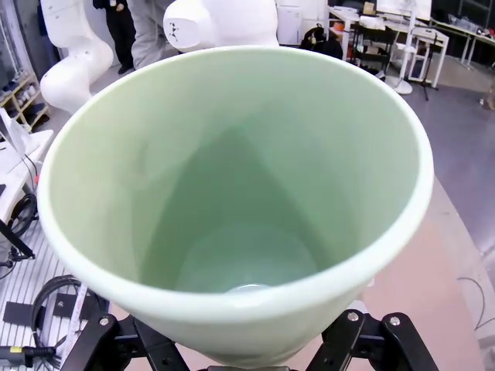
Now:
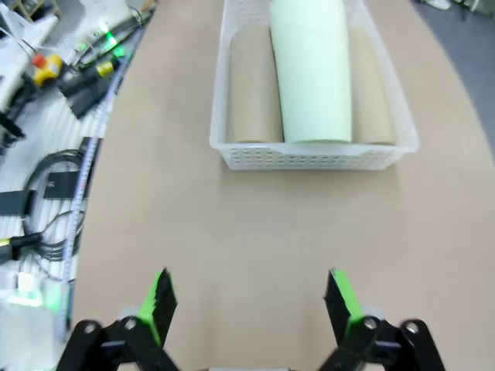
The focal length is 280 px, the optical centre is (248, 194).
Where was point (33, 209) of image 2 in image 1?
[43, 324]
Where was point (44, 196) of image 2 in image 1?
[53, 313]
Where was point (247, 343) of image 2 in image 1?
out of view
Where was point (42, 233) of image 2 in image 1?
[55, 348]
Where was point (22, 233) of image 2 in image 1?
[33, 344]
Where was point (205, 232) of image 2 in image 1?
[210, 360]
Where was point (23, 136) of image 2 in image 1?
[31, 256]
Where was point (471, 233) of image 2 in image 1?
[431, 329]
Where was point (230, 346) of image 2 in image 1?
out of view
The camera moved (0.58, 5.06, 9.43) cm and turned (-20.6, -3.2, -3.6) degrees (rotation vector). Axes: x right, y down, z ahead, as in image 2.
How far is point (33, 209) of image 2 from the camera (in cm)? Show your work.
Same point in image 1: (43, 324)
Lens distortion: too large to triangulate
Estimated depth ≈ 49.3 cm
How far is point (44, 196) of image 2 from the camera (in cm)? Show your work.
Same point in image 1: (53, 313)
Lens distortion: too large to triangulate
Estimated depth ≈ 49.7 cm
